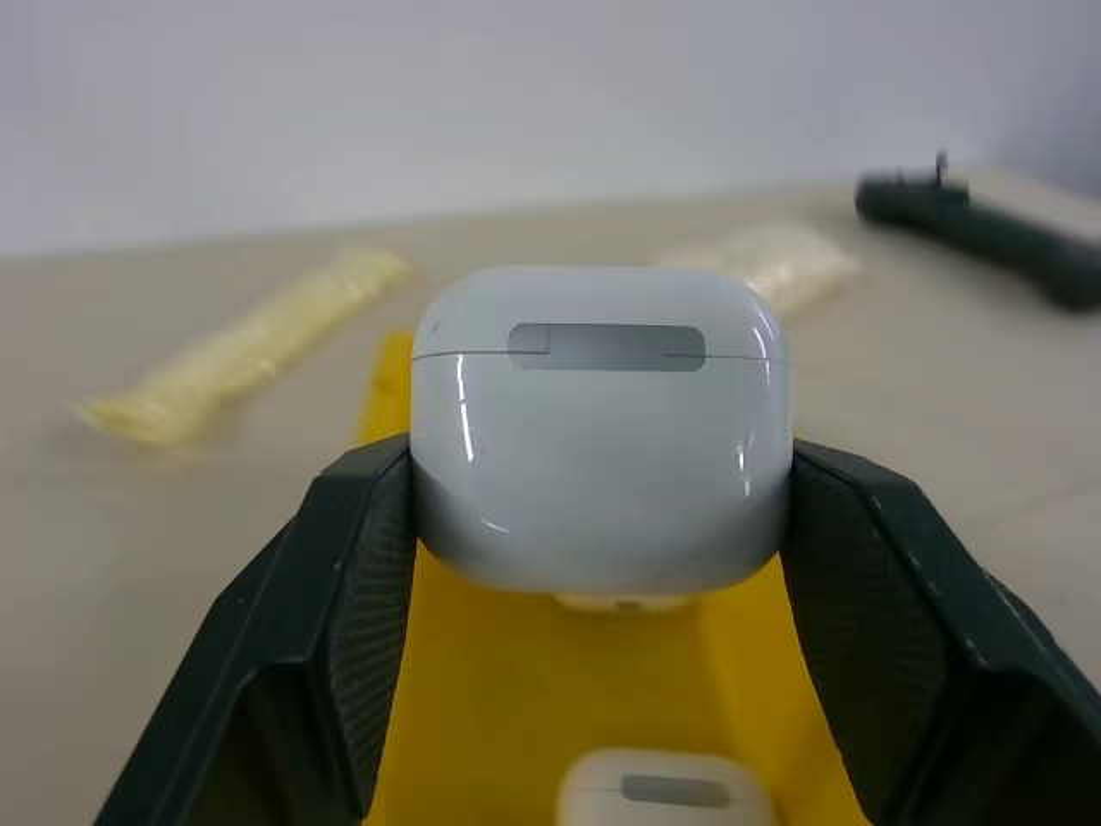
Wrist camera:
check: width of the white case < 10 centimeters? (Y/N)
Y

